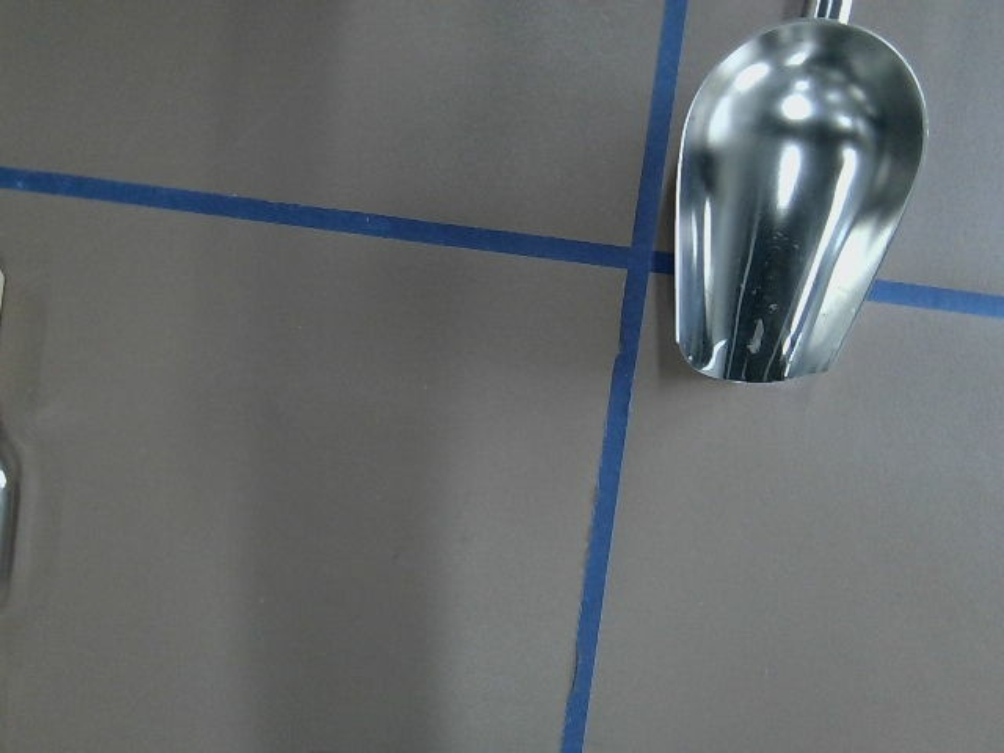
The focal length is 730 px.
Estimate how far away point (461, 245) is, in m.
0.329
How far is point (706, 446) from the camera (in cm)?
33.0
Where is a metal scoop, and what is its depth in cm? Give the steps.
Location: (807, 124)
Edges: (681, 153), (893, 230)
Size in the image = sqrt((893 - 681)^2 + (230 - 153)^2) = 226 px
Physical size: about 9.1 cm
Depth = focal length * physical size / size in the image = 730 * 9.1 / 226 = 29.4 cm
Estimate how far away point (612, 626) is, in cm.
33.3
